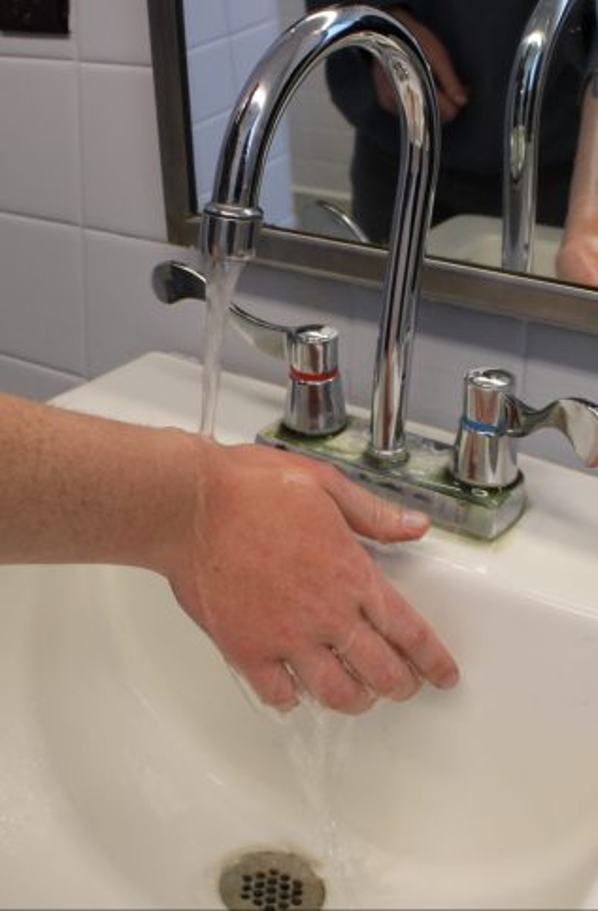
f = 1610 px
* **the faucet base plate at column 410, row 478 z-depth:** 87 cm
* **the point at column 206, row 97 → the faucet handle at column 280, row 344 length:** 18 cm
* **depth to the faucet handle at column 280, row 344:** 90 cm
